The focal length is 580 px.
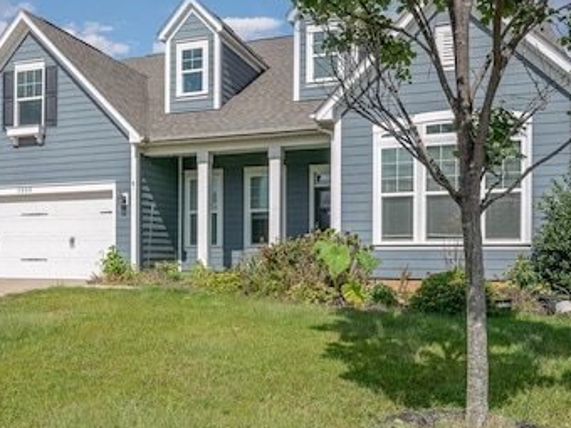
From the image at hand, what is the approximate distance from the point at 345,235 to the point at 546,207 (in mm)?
3327

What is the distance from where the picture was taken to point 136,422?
4.04m

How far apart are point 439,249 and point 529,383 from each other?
5.56 metres

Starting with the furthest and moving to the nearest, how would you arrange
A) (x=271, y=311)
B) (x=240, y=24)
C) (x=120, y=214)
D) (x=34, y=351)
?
(x=240, y=24)
(x=120, y=214)
(x=271, y=311)
(x=34, y=351)

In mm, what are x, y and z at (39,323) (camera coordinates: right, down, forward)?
(-3078, 1361, 7065)

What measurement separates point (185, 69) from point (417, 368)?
34.3ft

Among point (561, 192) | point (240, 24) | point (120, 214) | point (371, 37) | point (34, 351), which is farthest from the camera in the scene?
point (240, 24)

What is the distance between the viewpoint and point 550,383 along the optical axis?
201 inches

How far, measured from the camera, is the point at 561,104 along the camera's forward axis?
1006 cm

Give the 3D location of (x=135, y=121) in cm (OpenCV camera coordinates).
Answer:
(-339, -208, 1275)

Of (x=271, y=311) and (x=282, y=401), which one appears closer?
(x=282, y=401)

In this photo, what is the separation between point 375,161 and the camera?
1088 centimetres

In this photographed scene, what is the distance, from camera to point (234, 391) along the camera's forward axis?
4739mm

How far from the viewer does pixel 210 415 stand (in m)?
4.23

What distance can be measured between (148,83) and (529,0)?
12.9 m

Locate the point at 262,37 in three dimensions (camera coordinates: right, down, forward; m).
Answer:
(-0.68, -5.12, 16.63)

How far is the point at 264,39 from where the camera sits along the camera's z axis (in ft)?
54.2

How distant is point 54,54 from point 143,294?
6.72 metres

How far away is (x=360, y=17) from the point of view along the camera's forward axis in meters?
4.31

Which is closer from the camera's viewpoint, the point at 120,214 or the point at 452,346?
the point at 452,346

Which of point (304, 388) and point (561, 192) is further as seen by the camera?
point (561, 192)

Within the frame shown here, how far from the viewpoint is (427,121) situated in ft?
34.8

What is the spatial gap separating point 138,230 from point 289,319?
617cm
